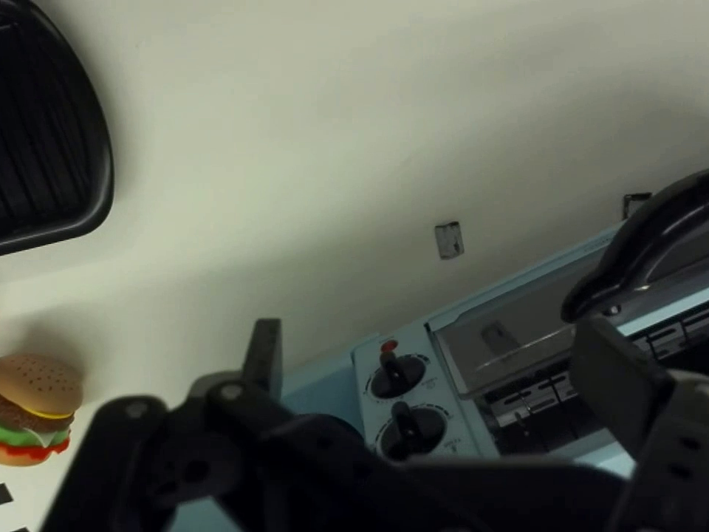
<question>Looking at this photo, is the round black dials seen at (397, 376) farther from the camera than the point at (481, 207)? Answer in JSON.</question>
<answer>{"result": false}</answer>
